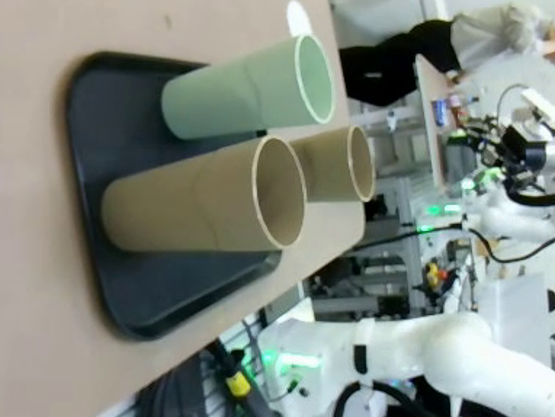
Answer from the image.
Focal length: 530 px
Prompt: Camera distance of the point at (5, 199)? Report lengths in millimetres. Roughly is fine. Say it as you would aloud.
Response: Three hundred fifty-two millimetres.

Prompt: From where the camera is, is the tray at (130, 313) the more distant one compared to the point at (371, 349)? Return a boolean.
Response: False

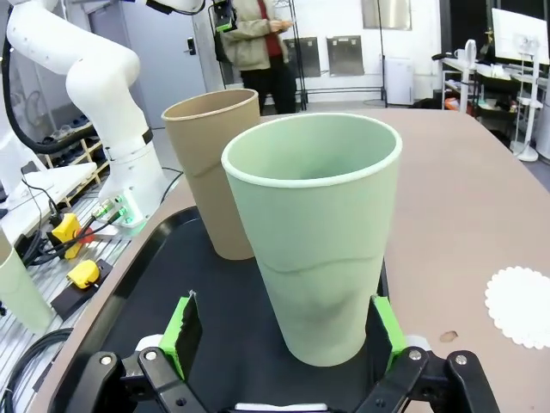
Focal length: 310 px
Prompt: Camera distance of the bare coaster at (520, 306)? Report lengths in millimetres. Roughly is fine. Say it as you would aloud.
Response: Two hundred ten millimetres.

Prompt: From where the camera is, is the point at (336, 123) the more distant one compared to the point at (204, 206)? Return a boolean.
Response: False

